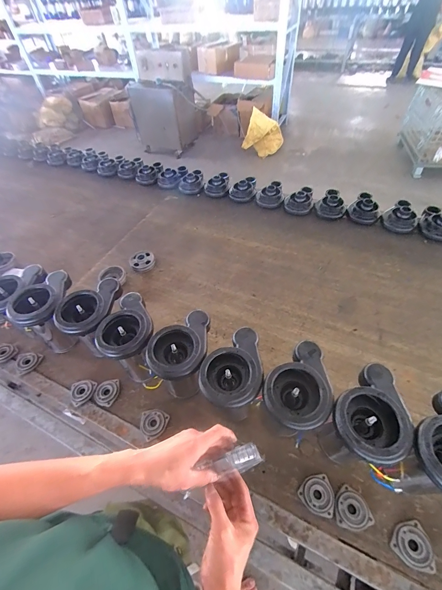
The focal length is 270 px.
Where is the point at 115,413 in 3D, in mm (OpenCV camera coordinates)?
(-266, 297, 680)

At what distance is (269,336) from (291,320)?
0.292ft

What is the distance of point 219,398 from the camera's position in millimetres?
497

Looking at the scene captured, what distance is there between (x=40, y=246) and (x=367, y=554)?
1.348 m

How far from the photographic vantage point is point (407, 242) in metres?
1.024

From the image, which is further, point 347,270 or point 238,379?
point 347,270

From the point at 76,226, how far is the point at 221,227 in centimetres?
63.9

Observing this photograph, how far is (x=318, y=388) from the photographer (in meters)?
0.491

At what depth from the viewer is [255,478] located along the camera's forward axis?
57.1cm

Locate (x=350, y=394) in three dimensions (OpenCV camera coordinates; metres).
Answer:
(0.231, 0.177, 0.482)

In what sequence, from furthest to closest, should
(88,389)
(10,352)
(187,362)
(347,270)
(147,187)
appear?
(147,187)
(347,270)
(10,352)
(88,389)
(187,362)

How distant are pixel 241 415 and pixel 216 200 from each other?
0.972 metres

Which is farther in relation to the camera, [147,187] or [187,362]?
[147,187]

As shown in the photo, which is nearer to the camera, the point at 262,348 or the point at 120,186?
the point at 262,348

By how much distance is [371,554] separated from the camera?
0.488m

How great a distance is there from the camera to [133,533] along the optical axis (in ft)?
1.369

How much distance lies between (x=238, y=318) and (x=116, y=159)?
1.195 meters

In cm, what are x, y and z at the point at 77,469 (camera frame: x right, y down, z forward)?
(-20.0, 24.3, 37.7)

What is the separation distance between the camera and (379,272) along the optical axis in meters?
0.929

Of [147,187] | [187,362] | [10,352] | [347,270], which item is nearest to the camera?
[187,362]

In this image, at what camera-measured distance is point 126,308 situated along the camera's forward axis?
64.1 centimetres

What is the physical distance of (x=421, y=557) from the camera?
476mm

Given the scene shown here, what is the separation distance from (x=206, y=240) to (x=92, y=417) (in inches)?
28.10
